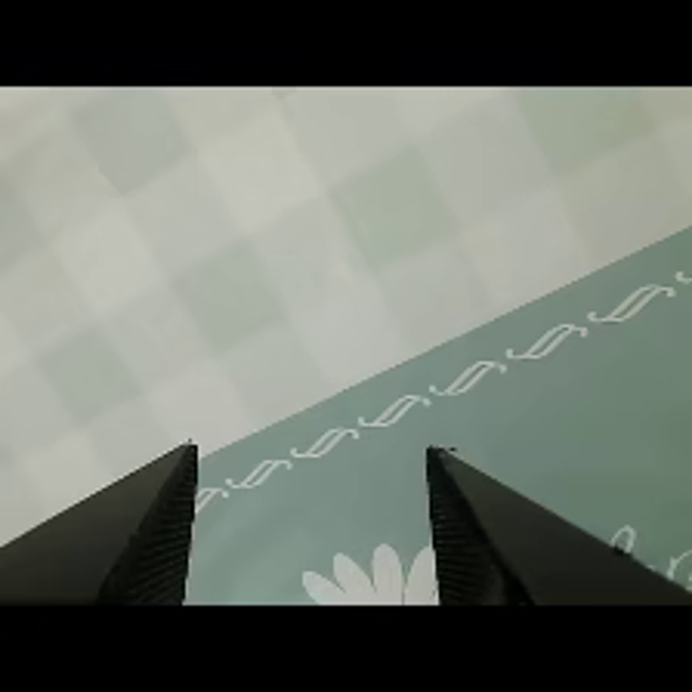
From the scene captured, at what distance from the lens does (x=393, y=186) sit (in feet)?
0.963

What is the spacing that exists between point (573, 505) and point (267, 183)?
0.623 feet

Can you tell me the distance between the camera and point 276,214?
30.4cm

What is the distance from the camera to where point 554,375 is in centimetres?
30.7

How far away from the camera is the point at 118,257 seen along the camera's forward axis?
0.321 meters

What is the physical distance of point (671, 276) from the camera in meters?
0.287

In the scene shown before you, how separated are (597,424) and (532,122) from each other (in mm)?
126

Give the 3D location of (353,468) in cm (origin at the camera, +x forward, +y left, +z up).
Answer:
(33.4, -1.4, -5.0)

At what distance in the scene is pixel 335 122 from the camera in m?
0.290

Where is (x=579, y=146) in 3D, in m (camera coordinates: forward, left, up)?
(0.278, -0.096, 0.079)

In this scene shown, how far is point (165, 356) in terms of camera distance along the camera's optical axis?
1.089 ft

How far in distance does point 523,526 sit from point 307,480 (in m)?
0.256

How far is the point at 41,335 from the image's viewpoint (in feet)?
1.110

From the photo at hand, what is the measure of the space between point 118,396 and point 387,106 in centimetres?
17.4

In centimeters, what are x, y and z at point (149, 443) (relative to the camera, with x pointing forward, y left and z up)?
(34.7, 8.1, -4.0)

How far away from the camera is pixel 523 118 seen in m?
0.278

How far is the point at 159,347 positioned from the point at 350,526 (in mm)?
120

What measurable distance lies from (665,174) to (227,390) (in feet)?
0.649
